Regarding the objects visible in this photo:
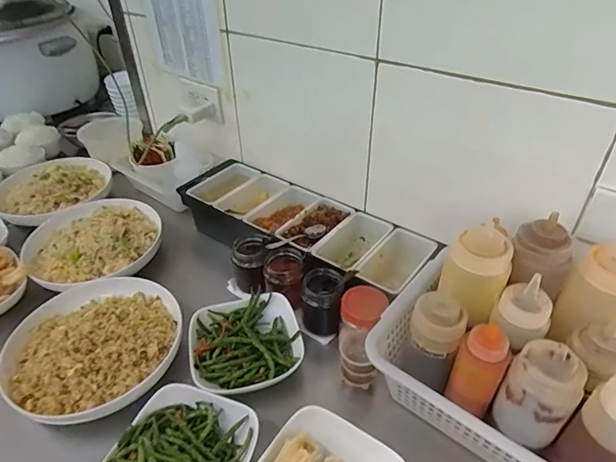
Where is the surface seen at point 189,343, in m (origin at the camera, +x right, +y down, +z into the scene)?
(-0.164, 0.156, 0.587)

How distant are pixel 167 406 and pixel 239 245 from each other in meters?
0.261

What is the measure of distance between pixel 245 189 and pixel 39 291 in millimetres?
387

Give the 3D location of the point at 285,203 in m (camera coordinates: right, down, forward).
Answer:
(-0.043, -0.052, 0.803)

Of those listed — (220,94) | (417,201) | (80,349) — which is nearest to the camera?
(80,349)

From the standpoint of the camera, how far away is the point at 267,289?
652mm

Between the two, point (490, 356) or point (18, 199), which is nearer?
point (490, 356)

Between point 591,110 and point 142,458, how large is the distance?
0.717 metres

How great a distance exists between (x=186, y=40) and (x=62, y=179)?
1.250 ft

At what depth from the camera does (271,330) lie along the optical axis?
62.9 centimetres

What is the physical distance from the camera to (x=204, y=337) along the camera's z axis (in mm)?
592

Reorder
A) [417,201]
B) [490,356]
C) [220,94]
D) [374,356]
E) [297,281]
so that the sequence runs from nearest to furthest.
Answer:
[490,356] → [374,356] → [297,281] → [417,201] → [220,94]

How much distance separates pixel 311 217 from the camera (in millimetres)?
740

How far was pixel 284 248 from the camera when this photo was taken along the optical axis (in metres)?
0.657

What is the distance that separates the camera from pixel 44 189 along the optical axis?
841 millimetres

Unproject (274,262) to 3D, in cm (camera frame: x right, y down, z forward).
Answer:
(-5.2, 4.9, 65.5)

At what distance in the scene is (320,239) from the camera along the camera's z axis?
697 millimetres

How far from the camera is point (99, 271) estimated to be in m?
0.707

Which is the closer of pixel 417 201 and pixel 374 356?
pixel 374 356

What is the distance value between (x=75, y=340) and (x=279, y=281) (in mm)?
283

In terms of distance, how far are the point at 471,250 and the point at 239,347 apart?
314 millimetres

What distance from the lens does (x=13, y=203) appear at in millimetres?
838

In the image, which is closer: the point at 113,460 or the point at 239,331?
the point at 113,460
